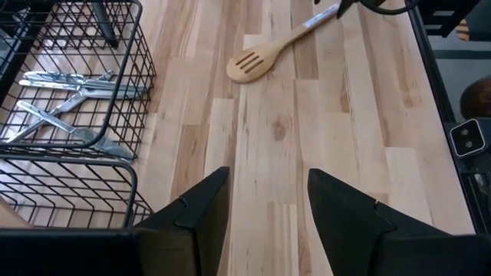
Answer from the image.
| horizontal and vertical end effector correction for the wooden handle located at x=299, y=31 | right: 8.6 cm, then up: 8.8 cm |
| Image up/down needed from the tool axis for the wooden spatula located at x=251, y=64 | up |
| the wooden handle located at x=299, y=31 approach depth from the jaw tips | 40.8 cm |
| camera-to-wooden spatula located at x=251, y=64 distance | 43.8 cm |
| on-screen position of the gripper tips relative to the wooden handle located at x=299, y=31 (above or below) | below |
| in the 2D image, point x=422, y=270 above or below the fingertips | below |
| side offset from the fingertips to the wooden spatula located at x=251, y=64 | left: 0.5 cm |
